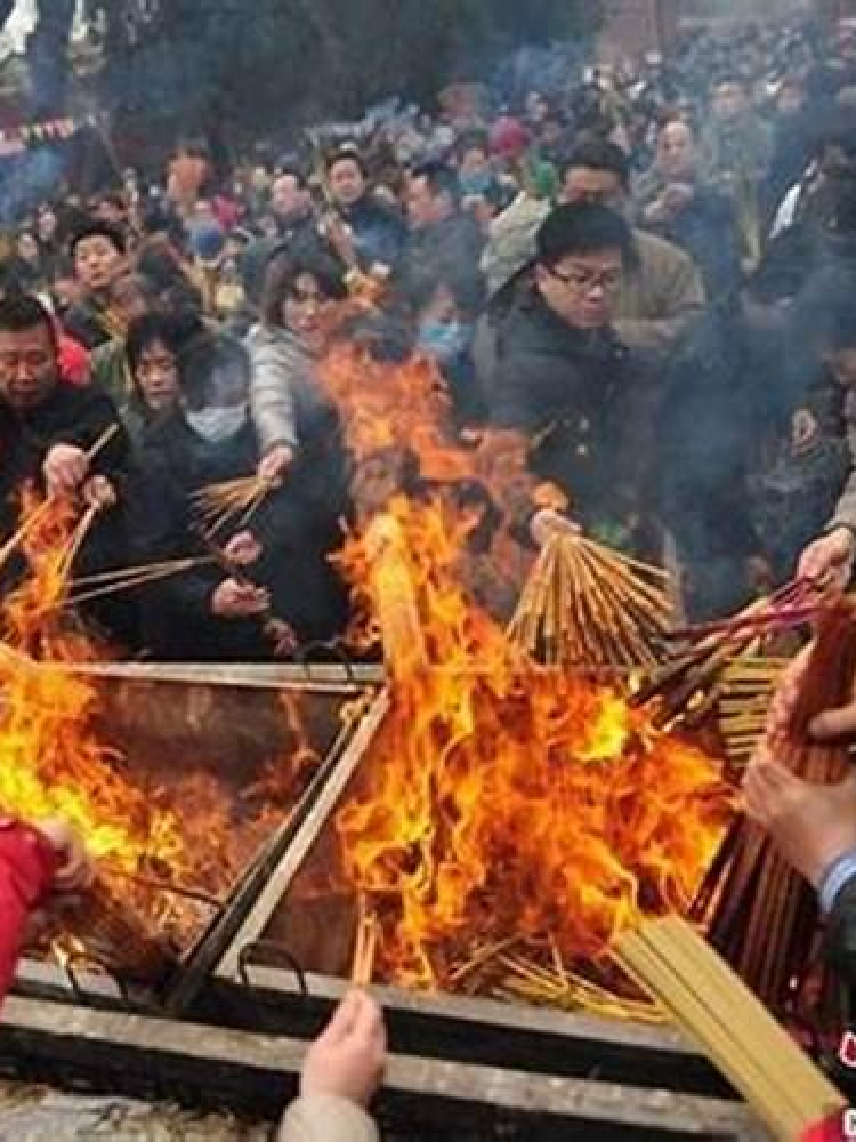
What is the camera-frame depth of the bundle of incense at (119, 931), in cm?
281.1
